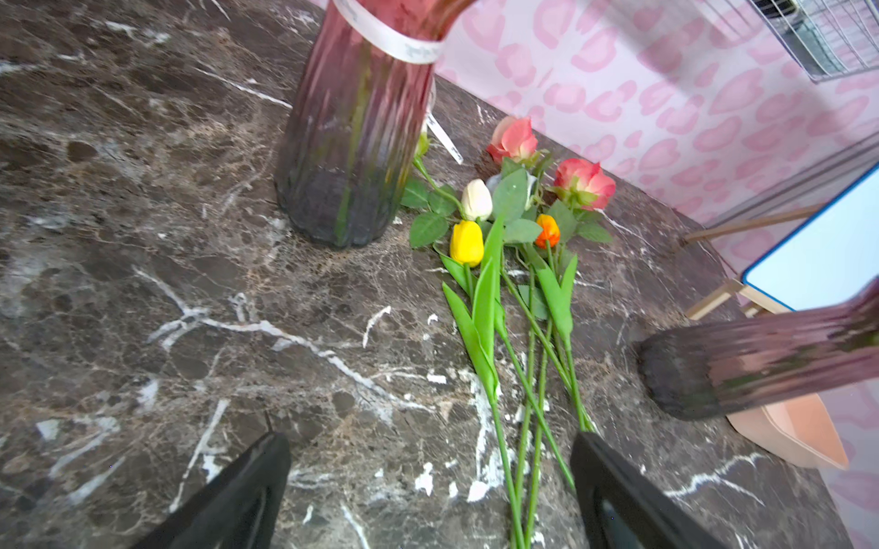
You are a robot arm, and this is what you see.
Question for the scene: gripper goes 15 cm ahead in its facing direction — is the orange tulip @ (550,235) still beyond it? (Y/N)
Y

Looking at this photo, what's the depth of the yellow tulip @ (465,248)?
Roughly 30.5 cm

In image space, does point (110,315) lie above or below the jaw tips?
Above

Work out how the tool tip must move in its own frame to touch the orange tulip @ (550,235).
14.6 cm to the right, then 4.1 cm down, then 28.6 cm forward

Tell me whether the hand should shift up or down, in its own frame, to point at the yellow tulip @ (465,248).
Down

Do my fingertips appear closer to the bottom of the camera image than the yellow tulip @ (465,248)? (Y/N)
Y

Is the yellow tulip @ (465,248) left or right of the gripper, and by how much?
3.5 cm to the right

